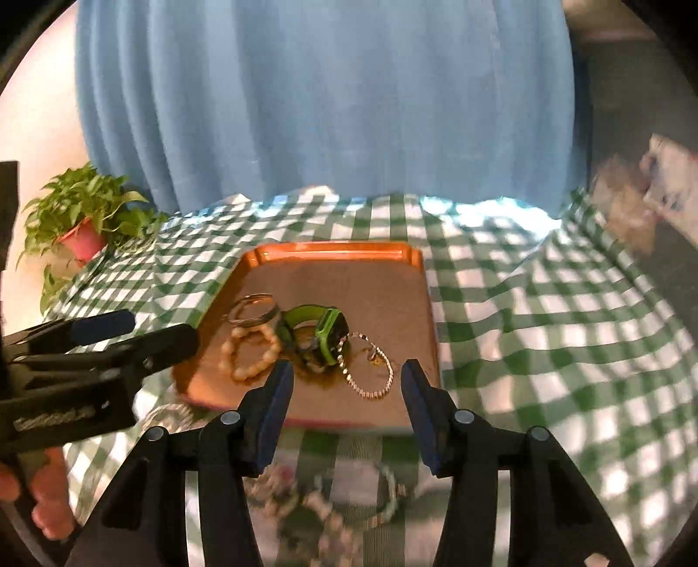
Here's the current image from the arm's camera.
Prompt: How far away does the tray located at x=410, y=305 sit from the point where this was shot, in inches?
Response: 11.0 in

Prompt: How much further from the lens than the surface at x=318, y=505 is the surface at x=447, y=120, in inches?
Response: 7.9 in

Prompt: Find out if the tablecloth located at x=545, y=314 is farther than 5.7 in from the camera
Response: yes

